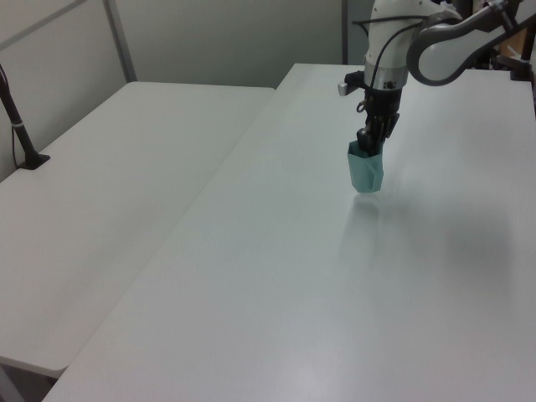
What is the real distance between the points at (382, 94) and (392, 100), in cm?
2.7
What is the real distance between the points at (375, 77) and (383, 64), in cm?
3.2
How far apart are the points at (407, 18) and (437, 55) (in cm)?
11.5
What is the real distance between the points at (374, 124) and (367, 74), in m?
0.111
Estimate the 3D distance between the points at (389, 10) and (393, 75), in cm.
12.6
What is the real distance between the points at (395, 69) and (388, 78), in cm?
2.3
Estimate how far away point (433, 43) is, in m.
0.862
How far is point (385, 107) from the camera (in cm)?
104.8
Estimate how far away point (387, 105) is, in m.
1.047
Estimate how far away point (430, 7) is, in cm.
93.0
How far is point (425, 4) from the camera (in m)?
0.929
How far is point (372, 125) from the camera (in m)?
1.080
